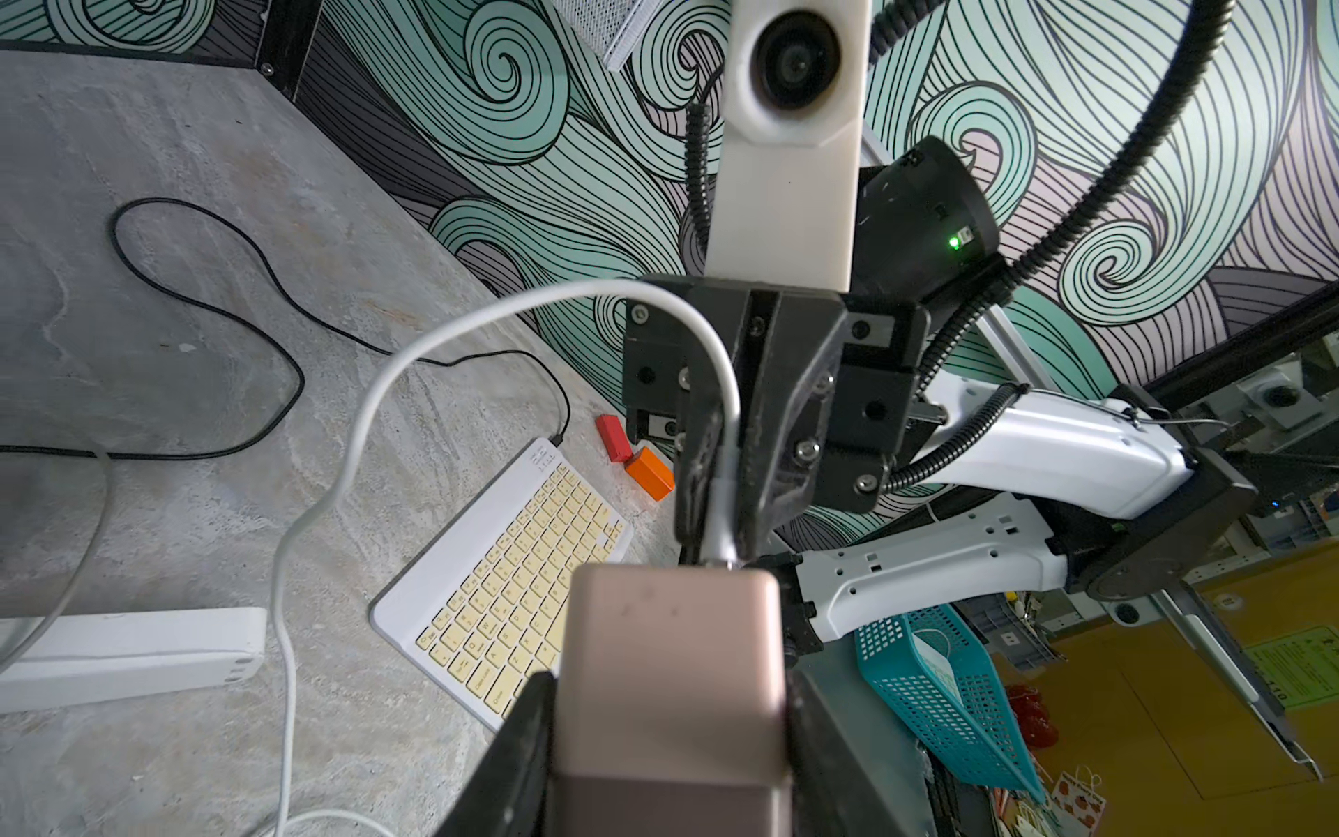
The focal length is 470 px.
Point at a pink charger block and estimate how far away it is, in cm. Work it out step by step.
Position in the image: (670, 674)
Edges: (554, 700), (786, 700)
Size in the image = 786 - 554 = 232 px
Real size ≈ 4.2 cm
Depth = focal length · real size / size in the image = 470 · 4.2 / 232 = 8.5 cm
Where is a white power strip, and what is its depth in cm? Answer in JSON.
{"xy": [131, 651], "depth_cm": 21.2}
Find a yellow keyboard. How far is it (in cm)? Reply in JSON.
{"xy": [514, 580], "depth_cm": 40.3}
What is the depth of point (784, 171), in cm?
13.9
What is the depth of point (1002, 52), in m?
0.457
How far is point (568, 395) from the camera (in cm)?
59.5
